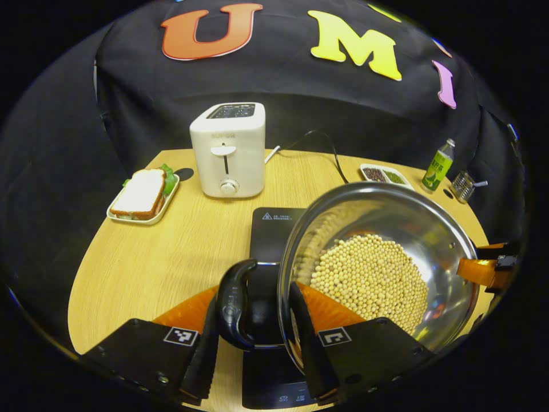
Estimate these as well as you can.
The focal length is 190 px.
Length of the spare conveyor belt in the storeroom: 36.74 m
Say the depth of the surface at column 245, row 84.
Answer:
roughly 38.8 cm
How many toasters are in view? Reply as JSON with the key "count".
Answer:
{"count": 1}
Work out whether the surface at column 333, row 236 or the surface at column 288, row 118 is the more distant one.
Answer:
the surface at column 288, row 118
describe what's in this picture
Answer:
A wrist or gripper camera view of a metal bowl of small round beige beans, with a white appliance, a sandwich on a tray, a bottle and other small items in front of a black cloth backdrop.
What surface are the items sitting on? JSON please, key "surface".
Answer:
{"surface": "light wooden table"}
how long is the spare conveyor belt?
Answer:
36.74 m
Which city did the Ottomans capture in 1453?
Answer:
Constantinople
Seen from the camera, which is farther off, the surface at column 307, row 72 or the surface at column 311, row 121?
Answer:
the surface at column 311, row 121
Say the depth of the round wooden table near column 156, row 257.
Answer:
roughly 22.4 cm
